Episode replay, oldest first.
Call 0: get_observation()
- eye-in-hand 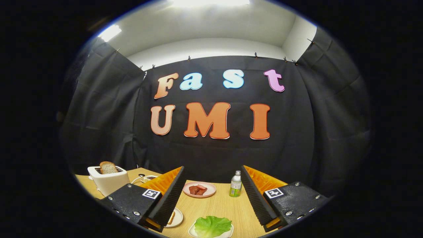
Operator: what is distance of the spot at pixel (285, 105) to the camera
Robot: 72.9 centimeters
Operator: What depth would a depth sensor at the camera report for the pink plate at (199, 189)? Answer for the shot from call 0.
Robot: 49.3 centimeters
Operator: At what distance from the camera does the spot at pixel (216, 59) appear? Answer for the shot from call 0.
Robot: 95.6 centimeters
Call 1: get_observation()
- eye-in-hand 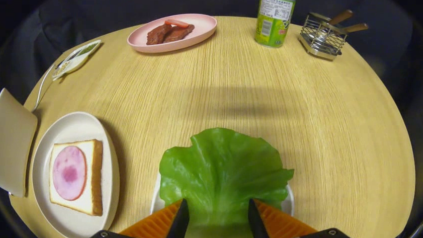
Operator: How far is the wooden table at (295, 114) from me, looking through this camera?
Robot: 19.4 centimeters
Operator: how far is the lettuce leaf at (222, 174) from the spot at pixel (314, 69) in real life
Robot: 25.6 centimeters
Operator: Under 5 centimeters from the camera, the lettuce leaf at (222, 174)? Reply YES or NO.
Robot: NO
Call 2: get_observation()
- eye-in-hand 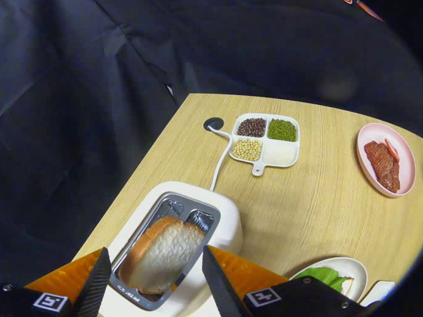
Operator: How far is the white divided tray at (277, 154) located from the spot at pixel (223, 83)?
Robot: 50.6 centimeters
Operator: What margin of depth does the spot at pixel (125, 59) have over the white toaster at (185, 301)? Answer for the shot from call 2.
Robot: 56.8 centimeters
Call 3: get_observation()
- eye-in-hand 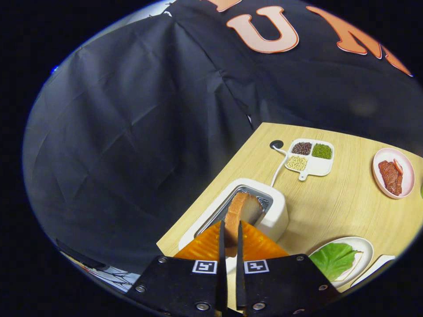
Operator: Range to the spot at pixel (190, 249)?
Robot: 8.5 centimeters
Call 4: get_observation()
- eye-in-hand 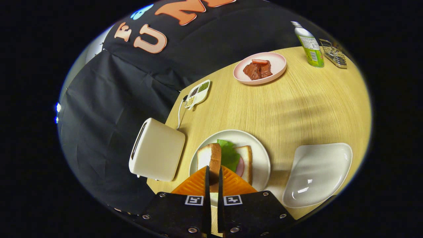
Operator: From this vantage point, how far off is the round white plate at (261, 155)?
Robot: 17.6 centimeters
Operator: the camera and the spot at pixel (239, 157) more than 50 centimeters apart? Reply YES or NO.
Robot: NO
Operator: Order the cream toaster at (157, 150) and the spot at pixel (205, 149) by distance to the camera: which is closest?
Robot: The spot at pixel (205, 149)
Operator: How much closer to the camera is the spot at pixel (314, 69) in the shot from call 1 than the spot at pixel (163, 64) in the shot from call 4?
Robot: 48.7 centimeters
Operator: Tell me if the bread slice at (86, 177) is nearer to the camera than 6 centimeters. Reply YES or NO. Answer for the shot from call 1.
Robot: NO
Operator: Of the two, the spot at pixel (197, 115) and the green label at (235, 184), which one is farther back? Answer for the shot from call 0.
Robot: The spot at pixel (197, 115)
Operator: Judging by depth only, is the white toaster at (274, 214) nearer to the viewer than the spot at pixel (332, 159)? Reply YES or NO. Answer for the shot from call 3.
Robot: YES
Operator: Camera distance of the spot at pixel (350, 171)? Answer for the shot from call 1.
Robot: 14.5 centimeters
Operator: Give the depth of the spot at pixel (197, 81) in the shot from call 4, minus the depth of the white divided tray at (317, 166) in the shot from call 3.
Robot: 29.8 centimeters
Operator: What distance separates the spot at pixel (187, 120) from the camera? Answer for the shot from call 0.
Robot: 88.4 centimeters
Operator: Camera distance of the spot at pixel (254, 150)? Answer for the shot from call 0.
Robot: 72.7 centimeters
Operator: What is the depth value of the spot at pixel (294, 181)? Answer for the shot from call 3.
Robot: 38.2 centimeters
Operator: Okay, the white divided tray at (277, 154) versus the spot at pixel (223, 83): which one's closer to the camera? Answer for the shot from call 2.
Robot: The white divided tray at (277, 154)
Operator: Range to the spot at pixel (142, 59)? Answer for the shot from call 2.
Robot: 75.8 centimeters
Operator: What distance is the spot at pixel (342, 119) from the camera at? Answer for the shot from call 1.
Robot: 18.6 centimeters
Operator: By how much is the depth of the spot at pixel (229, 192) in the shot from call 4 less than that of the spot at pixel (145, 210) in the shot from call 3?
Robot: 62.0 centimeters
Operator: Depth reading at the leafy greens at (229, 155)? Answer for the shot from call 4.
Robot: 19.8 centimeters
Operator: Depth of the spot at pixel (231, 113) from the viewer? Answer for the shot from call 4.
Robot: 30.7 centimeters
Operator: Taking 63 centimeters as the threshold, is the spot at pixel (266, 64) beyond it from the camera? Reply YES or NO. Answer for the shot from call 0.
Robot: YES
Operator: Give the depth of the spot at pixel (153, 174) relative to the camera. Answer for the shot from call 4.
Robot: 26.4 centimeters
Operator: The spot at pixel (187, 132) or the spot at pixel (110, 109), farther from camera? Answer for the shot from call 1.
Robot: The spot at pixel (110, 109)
